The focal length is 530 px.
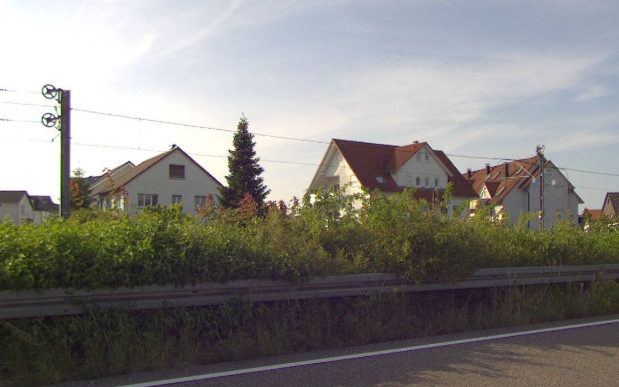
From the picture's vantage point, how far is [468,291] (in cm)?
890

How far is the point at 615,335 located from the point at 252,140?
37660 millimetres

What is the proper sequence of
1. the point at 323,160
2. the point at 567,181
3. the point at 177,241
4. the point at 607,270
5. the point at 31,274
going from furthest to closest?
the point at 567,181 → the point at 323,160 → the point at 607,270 → the point at 177,241 → the point at 31,274

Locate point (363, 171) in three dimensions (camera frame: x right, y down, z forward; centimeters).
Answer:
(531, -206, 5329)

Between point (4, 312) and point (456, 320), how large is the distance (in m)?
5.98

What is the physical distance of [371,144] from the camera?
58.4m

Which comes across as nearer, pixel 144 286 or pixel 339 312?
pixel 144 286

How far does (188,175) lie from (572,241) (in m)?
43.7

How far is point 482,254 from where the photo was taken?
9290 mm

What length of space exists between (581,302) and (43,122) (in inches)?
774

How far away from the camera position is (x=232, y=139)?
42.5m

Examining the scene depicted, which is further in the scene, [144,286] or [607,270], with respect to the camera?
[607,270]

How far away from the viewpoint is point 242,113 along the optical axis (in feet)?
141

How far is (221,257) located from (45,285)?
194 centimetres

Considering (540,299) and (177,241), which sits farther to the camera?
(540,299)

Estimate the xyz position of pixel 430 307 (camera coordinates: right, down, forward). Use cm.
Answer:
(187, 170, 827)

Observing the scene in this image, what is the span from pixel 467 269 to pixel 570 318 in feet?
5.77

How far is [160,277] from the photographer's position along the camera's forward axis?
19.3ft

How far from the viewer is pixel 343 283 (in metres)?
7.42

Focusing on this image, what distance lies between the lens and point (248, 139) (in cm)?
4281

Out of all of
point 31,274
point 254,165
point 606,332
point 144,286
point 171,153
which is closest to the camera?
point 31,274

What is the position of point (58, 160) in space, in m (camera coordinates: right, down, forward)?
(-10.03, -1.25, 20.95)

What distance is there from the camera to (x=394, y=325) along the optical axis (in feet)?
23.6
